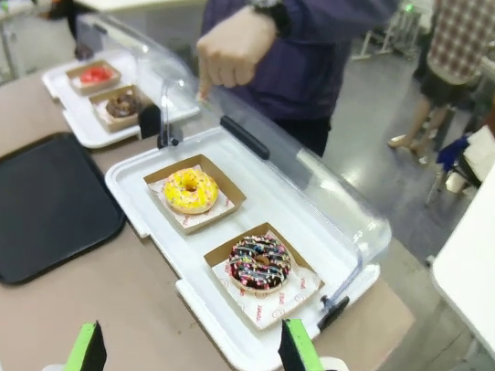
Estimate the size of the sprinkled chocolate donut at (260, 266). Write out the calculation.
Actual size ≈ 9.1 cm
Edges: (229, 264), (290, 264)
Size in the image = 290 - 229 = 61 px
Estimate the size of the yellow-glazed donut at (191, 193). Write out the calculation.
Actual size ≈ 9.3 cm
Edges: (163, 190), (217, 190)
Size in the image = 217 - 163 = 54 px
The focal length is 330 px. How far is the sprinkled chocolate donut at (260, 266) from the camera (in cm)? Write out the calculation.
Depth = focal length · actual size / size in the image = 330 · 9.1 / 61 = 49.2 cm
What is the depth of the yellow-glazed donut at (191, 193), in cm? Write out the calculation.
Depth = focal length · actual size / size in the image = 330 · 9.3 / 54 = 56.8 cm
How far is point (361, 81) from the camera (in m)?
2.974
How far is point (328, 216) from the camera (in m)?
0.364
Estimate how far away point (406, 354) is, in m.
1.242
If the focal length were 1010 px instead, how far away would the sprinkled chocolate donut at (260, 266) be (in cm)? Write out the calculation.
Depth = focal length · actual size / size in the image = 1010 · 9.1 / 61 = 150.7 cm
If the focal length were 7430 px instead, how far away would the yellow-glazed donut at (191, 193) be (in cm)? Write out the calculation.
Depth = focal length · actual size / size in the image = 7430 · 9.3 / 54 = 1279.6 cm
